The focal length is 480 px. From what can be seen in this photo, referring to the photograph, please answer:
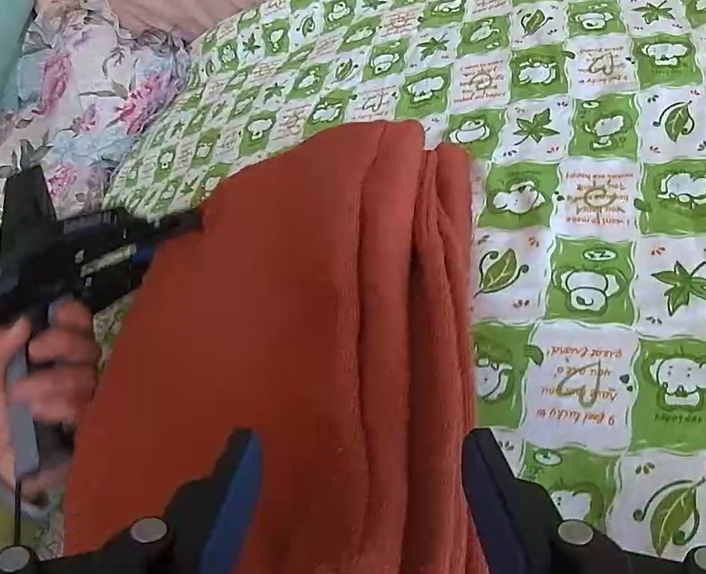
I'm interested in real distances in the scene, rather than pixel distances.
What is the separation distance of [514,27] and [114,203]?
19.72 inches

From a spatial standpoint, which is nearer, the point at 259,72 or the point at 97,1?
the point at 259,72

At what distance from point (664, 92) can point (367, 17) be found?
27.9cm

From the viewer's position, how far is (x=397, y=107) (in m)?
0.313

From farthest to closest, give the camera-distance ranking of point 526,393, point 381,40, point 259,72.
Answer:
point 259,72 > point 381,40 > point 526,393

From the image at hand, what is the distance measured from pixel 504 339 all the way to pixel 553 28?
0.704 ft

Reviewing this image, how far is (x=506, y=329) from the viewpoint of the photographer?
19.2 cm

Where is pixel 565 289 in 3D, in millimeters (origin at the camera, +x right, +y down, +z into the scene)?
(90, 0, 189)

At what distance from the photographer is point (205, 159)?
17.34 inches

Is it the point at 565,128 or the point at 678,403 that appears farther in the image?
the point at 565,128

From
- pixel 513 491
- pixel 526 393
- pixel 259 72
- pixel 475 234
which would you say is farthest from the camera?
pixel 259 72

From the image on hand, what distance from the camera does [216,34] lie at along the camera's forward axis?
0.523 m

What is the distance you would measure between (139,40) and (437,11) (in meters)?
0.473

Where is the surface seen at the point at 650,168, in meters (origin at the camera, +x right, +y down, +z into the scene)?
(0.144, -0.060, 0.197)

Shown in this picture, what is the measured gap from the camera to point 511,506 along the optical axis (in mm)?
82

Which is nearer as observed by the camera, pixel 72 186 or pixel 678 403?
pixel 678 403

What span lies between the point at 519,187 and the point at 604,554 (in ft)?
0.646

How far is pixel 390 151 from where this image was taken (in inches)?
8.35

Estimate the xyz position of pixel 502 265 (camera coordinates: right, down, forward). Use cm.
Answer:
(6.8, -1.0, 21.0)

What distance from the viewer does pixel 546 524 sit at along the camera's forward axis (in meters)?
0.076

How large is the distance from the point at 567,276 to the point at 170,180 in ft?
1.366

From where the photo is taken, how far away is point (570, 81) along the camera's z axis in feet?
0.791

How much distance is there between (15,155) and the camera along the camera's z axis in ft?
1.734
